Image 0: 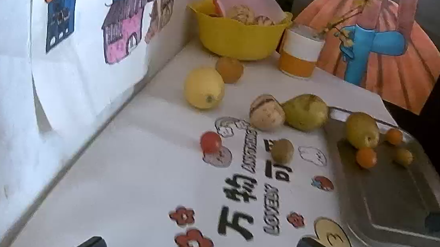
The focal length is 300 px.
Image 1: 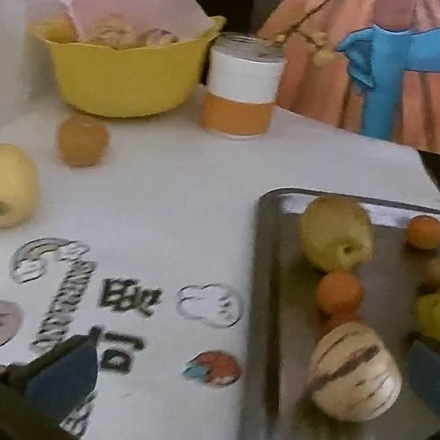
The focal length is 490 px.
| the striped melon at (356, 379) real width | 4.4 cm |
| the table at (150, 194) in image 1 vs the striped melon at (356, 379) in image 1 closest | The striped melon |
